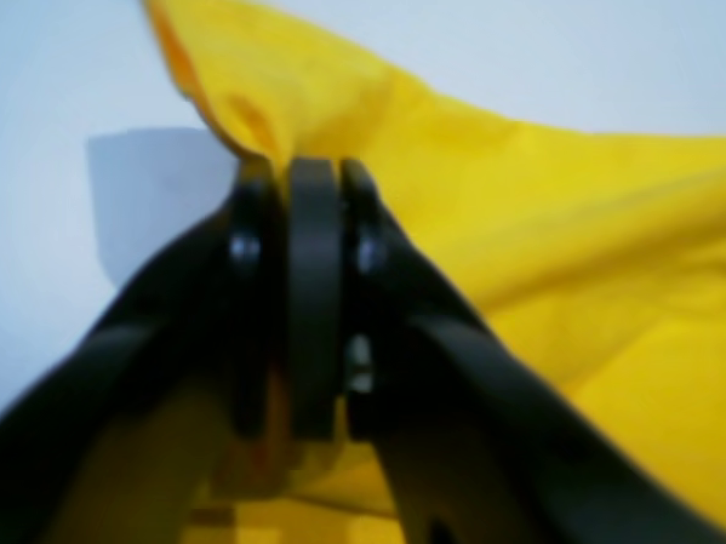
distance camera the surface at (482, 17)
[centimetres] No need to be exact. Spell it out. twenty-one centimetres
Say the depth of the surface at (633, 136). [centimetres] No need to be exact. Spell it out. twenty centimetres
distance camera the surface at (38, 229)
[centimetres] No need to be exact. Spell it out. eighteen centimetres
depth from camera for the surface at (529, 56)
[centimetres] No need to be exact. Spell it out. twenty-one centimetres
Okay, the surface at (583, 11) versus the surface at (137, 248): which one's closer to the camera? the surface at (137, 248)
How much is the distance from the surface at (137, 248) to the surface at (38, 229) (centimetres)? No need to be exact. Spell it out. three centimetres
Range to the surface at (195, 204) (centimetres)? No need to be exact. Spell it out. nineteen centimetres
